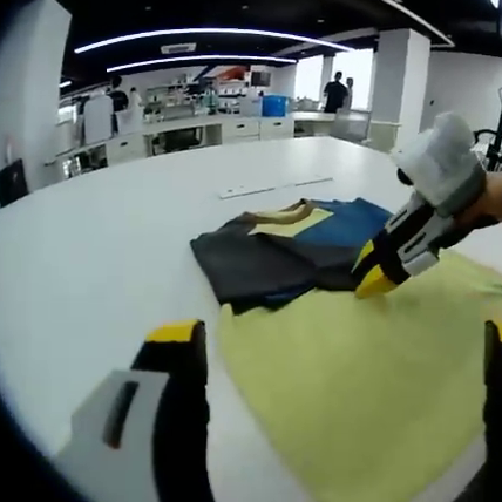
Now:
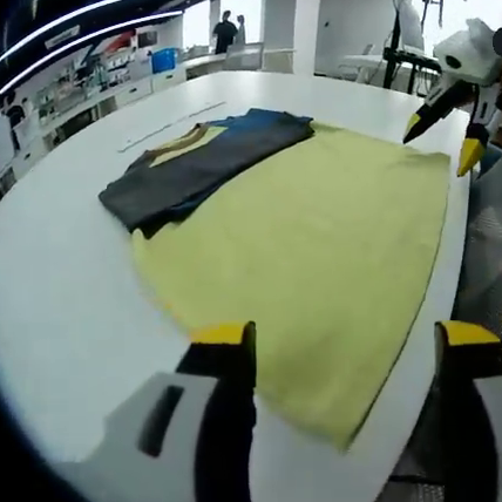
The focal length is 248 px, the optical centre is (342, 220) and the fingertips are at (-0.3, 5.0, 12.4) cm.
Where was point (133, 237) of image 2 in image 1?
[221, 310]
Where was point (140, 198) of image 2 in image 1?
[234, 268]
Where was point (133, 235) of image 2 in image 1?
[222, 308]
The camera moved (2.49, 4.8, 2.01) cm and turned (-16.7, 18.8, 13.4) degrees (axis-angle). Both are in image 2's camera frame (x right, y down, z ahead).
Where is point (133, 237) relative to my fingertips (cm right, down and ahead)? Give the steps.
Same point in image 1: (221, 310)
Lens distortion: too large to triangulate
Depth ≈ 17.6 cm
Right of the camera ≈ -20.4 cm
Down from the camera ≈ 1.6 cm
Offset = (right, down, depth) - fingertips = (-20.4, 1.6, 17.6) - (-0.3, 5.0, 12.4) = (-20.1, -3.4, 5.2) cm
Would the fingertips close on that exact spot? no
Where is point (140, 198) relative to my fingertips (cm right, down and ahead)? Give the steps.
Same point in image 1: (234, 268)
Lens distortion: too large to triangulate
Depth ≈ 21.6 cm
Right of the camera ≈ -23.6 cm
Down from the camera ≈ -2.6 cm
Offset = (right, down, depth) - fingertips = (-23.6, -2.6, 21.6) - (-0.3, 5.0, 12.4) = (-23.3, -7.6, 9.2) cm
Would the fingertips close on that exact spot? no
